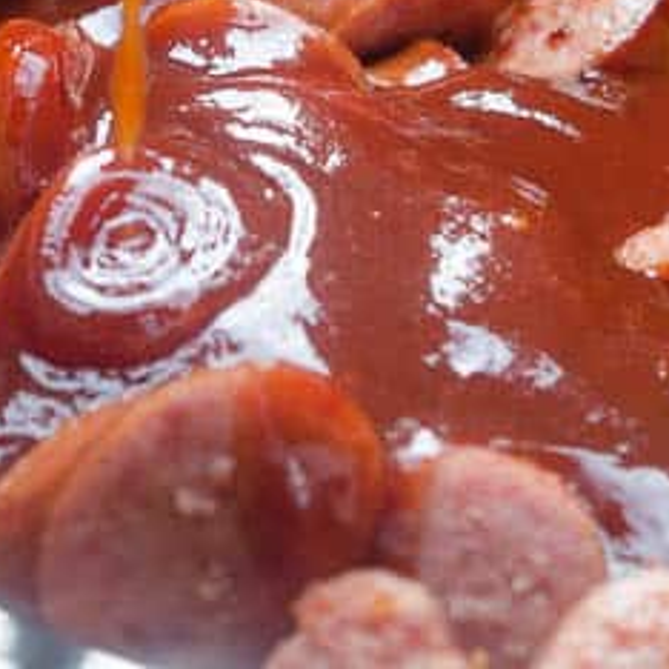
In this image, the depth of the sausage round at (210, 513) is roughly 26.7cm.
Measured from the camera, pixel (35, 87) is 31.8cm away.
The distance between the camera and pixel (618, 287) comes out to 31.3cm.
The distance of the sausage round at (210, 513) from pixel (530, 95) is about 8.9cm.
